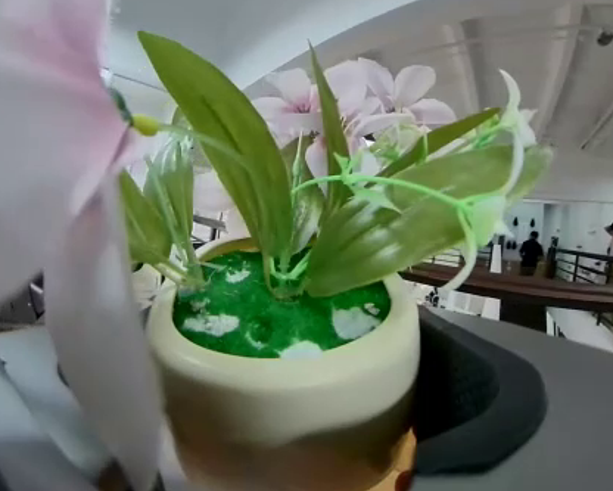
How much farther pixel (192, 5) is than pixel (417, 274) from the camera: 0.790 m.
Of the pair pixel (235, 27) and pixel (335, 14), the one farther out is pixel (235, 27).
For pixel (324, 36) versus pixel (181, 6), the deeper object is pixel (181, 6).
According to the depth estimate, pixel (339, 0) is 0.843 m from the camera.
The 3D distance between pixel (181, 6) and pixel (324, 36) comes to 2.356 m.
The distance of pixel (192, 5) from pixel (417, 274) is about 3.545 m.
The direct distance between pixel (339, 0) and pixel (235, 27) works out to 1.854 m.
